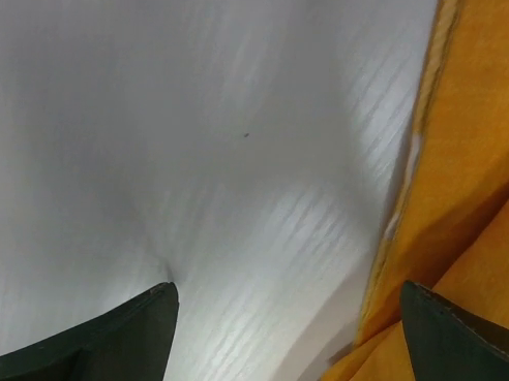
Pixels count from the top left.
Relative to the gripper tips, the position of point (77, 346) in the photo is lower.
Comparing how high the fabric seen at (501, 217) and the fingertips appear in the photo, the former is higher.
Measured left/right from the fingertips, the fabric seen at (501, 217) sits 2.8 inches to the right.
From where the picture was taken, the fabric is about 5.2 inches away.
